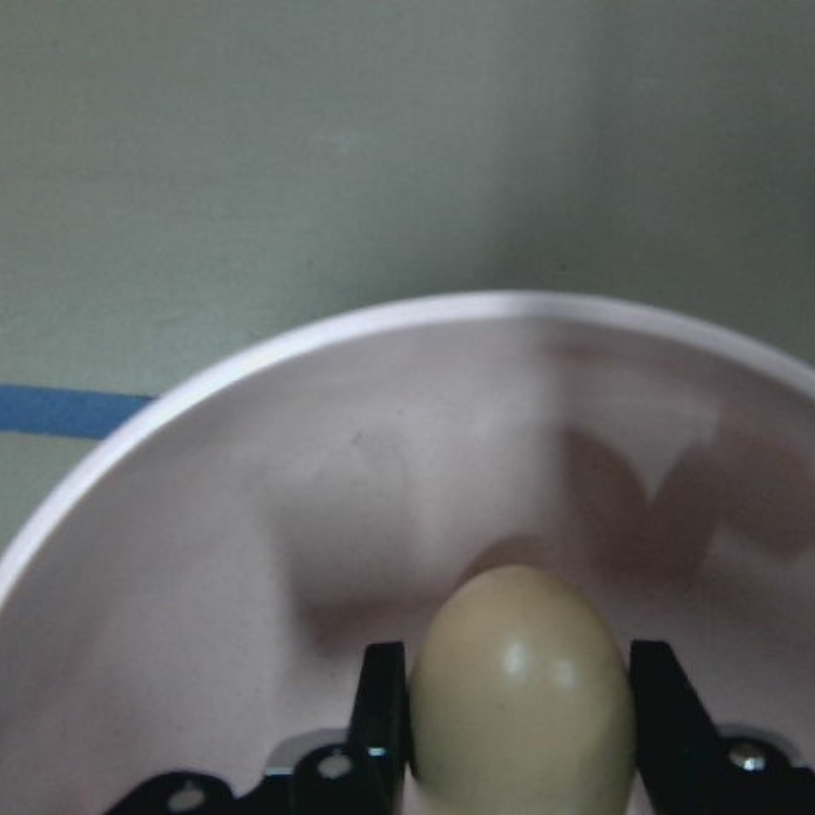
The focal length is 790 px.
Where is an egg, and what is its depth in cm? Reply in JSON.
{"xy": [520, 691], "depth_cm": 13.1}
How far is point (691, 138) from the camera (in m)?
0.160
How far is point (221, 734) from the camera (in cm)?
15.3
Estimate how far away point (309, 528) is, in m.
0.152
